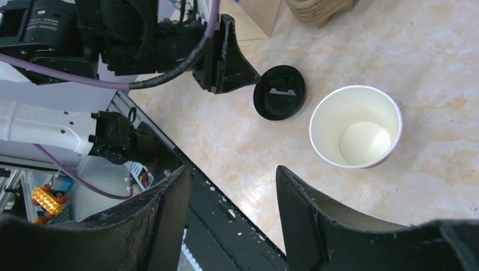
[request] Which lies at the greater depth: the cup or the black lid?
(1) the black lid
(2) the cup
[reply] 1
